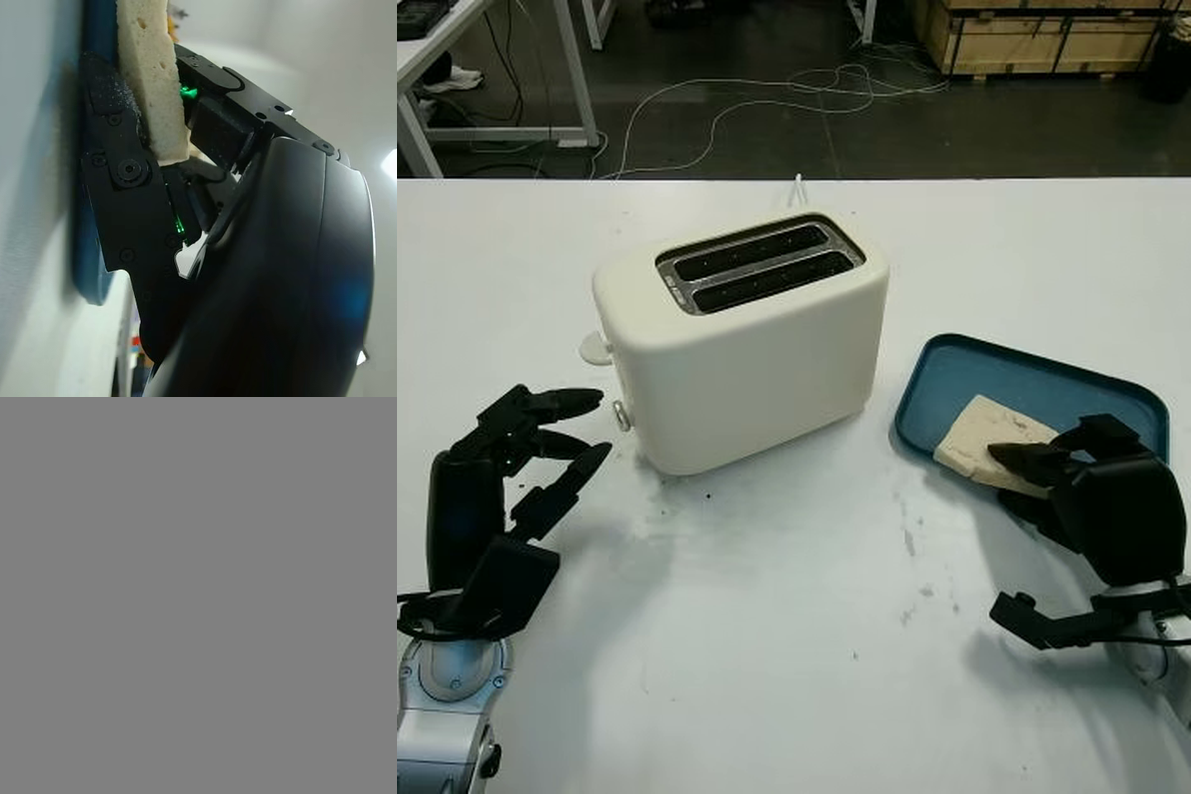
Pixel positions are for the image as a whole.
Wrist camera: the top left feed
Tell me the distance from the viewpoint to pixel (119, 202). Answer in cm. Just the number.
7.6
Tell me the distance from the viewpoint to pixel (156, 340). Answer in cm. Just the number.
7.0
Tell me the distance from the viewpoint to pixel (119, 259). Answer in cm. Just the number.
7.3
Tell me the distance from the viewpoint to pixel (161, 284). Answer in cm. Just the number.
7.3
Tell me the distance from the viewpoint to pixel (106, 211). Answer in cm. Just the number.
7.5
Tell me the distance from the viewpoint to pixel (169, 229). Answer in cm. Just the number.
7.6
